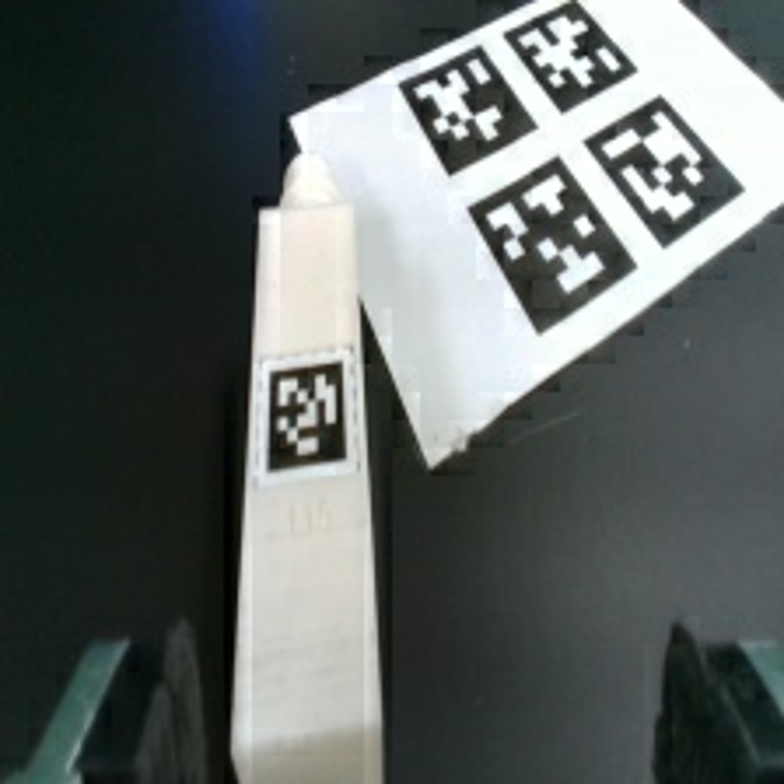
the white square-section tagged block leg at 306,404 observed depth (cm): 14.6
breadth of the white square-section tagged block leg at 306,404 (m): 0.025
